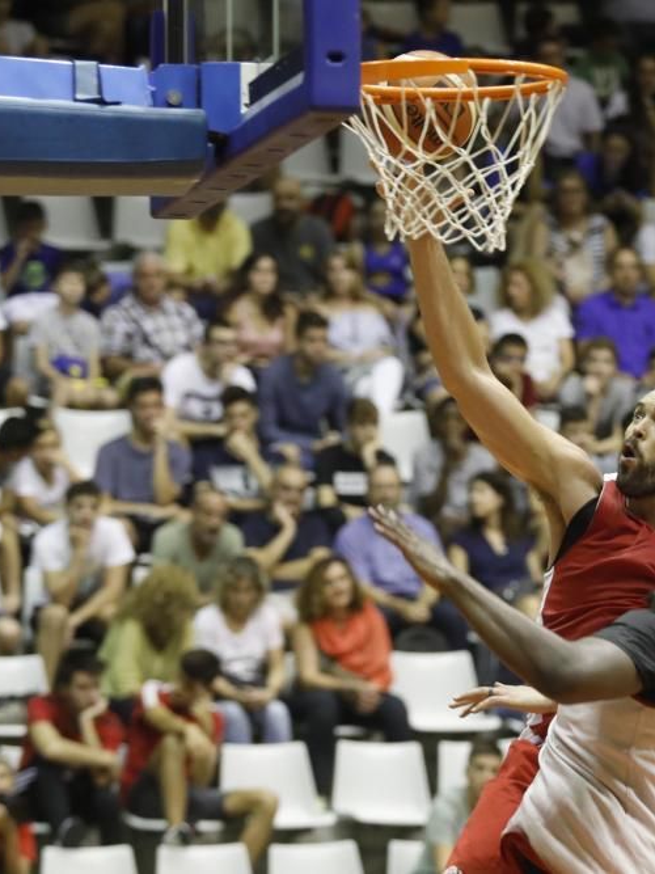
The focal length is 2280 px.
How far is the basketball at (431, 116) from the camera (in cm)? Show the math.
Edge pixels: (429, 50), (429, 156)
Physical size: about 27.8 cm
Size in the image = 156 - 50 = 106 px
Distance = focal length * physical size / size in the image = 2280 * 27.8 / 106 = 598.0 cm
